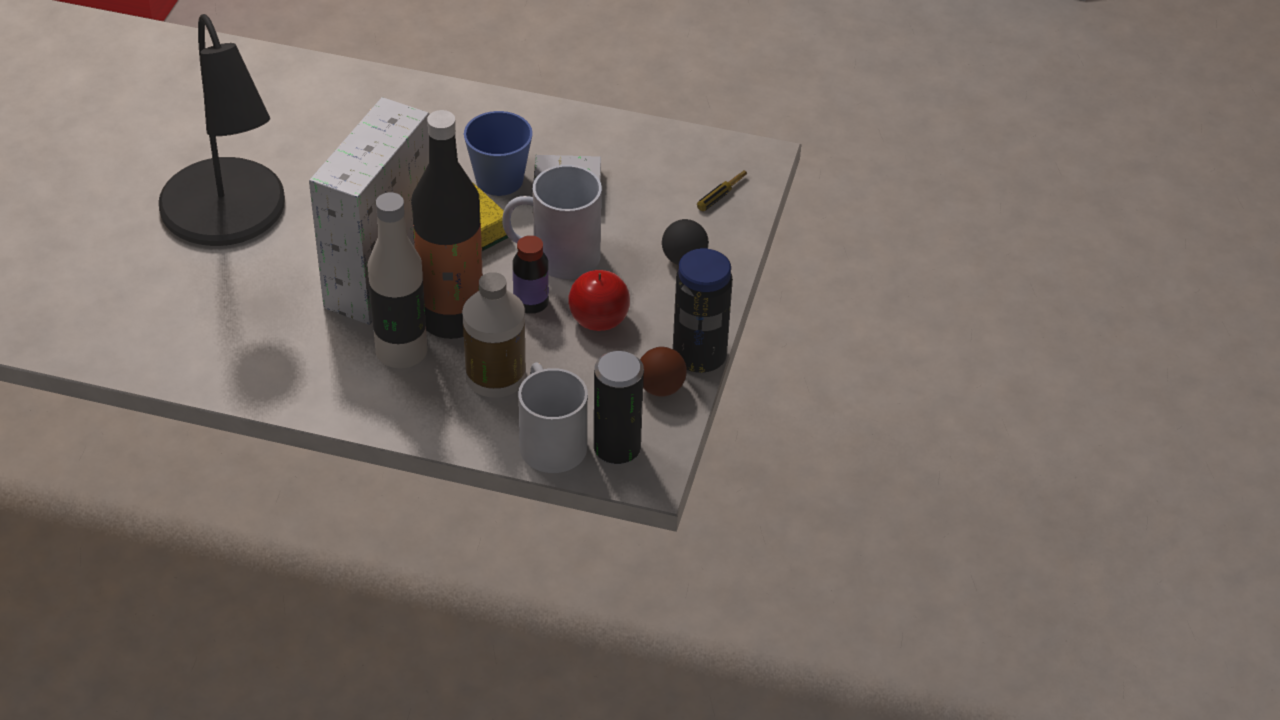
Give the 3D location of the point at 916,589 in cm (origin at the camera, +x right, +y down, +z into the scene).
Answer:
(41.3, 34.3, 326.1)

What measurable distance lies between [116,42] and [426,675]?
985 mm

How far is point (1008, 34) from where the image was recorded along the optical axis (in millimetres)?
4191

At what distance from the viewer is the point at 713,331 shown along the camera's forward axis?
97.01 inches

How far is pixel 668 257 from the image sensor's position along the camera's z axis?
2.619m

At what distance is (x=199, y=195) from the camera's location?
2679 millimetres

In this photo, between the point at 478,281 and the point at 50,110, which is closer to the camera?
the point at 478,281

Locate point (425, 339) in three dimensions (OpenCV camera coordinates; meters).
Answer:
(-0.247, -0.024, 2.511)

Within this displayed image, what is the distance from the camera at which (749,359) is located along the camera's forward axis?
3.580m

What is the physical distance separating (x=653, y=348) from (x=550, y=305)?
0.573 ft

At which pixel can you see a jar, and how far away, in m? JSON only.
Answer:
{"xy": [702, 309], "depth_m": 2.435}

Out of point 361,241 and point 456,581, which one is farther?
point 456,581

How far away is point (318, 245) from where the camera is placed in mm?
2499

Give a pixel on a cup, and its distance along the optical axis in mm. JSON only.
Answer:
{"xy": [498, 150], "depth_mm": 2743}

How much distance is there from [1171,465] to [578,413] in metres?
1.418

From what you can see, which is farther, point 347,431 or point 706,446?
point 706,446

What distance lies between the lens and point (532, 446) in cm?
238.6

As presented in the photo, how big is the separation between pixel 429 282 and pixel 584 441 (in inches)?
10.46

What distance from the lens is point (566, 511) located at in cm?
334.8
